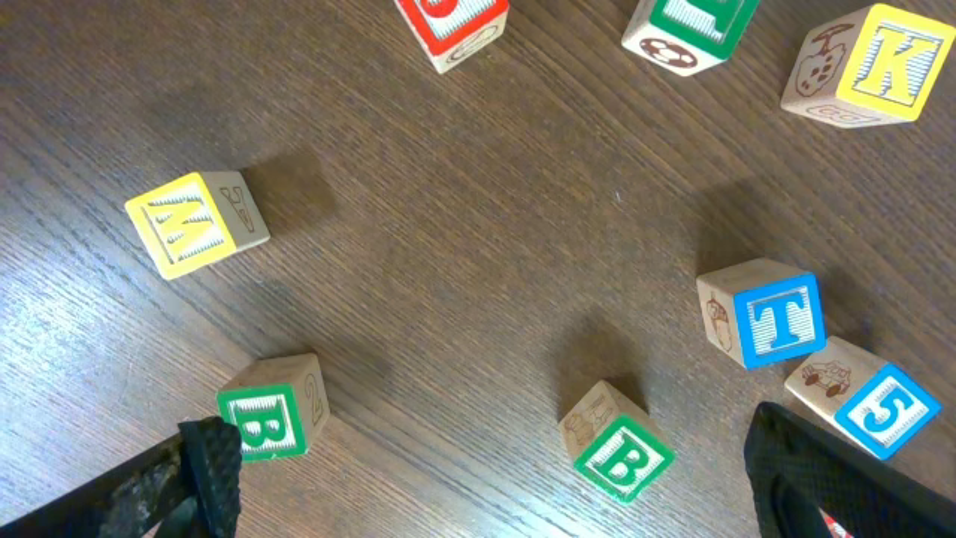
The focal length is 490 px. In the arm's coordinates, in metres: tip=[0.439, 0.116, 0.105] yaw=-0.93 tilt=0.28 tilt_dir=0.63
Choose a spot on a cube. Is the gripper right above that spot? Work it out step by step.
Cube: at (197, 218)
Where the gripper would land: (475, 303)
Offset right in the picture: about -0.097 m
Offset up in the picture: about 0.037 m
Picture right, in the arm's axes = (cos(yaw), sin(yaw)) = (cos(-0.93), sin(-0.93)) = (0.598, -0.802)
Picture up, in the arm's axes = (-sin(yaw), cos(yaw)) = (0.802, 0.598)
Move = offset right * picture right + offset up * picture up = -0.097 * (0.598, -0.802) + 0.037 * (0.802, 0.598) = (-0.028, 0.100) m
New position = tip + move = (0.439, 0.116) + (-0.028, 0.100) = (0.411, 0.216) m
Length of the move = sqrt((-0.028)^2 + 0.100^2) = 0.104 m
Lined up (within 0.02 m)? 0.104 >= 0.02, so no
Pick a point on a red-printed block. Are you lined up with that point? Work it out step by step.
Red-printed block: at (456, 24)
Where the gripper would land: (475, 303)
Offset right in the picture: about -0.007 m
Offset up in the picture: about 0.100 m
Picture right, in the arm's axes = (cos(yaw), sin(yaw)) = (cos(-0.93), sin(-0.93)) = (0.598, -0.802)
Picture up, in the arm's axes = (-sin(yaw), cos(yaw)) = (0.802, 0.598)
Move = offset right * picture right + offset up * picture up = -0.007 * (0.598, -0.802) + 0.100 * (0.802, 0.598) = (0.076, 0.065) m
New position = tip + move = (0.439, 0.116) + (0.076, 0.065) = (0.515, 0.181) m
Length of the move = sqrt(0.076^2 + 0.065^2) = 0.100 m
Lined up (within 0.02 m)? 0.100 >= 0.02, so no
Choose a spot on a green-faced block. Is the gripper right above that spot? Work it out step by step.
Green-faced block: at (619, 453)
Where the gripper would land: (475, 303)
Offset right in the picture: about 0.056 m
Offset up in the picture: about -0.050 m
Picture right, in the arm's axes = (cos(yaw), sin(yaw)) = (cos(-0.93), sin(-0.93)) = (0.598, -0.802)
Picture up, in the arm's axes = (-sin(yaw), cos(yaw)) = (0.802, 0.598)
Move = offset right * picture right + offset up * picture up = 0.056 * (0.598, -0.802) + (-0.050) * (0.802, 0.598) = (-0.007, -0.075) m
New position = tip + move = (0.439, 0.116) + (-0.007, -0.075) = (0.432, 0.041) m
Length of the move = sqrt((-0.007)^2 + (-0.075)^2) = 0.075 m
Lined up (within 0.02 m)? 0.075 >= 0.02, so no
